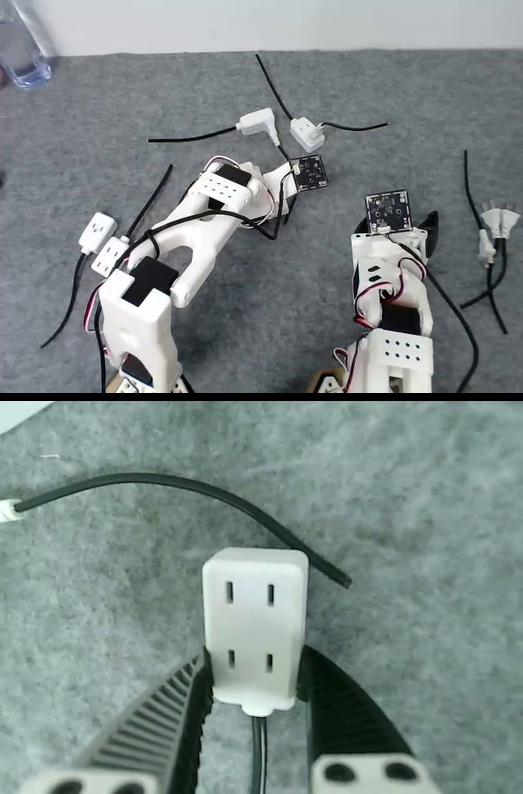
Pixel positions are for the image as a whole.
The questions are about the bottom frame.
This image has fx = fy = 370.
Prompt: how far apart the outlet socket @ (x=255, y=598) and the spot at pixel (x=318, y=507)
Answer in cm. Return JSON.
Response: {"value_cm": 3.5}

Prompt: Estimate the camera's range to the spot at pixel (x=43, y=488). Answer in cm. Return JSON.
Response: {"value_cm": 12.9}

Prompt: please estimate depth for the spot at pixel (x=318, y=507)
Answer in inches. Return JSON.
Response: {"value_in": 4.5}

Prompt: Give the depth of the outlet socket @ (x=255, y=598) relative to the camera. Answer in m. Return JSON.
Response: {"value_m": 0.104}

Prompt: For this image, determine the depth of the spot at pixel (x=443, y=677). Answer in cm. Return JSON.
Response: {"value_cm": 12.0}

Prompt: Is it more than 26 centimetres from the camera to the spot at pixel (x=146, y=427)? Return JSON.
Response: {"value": false}

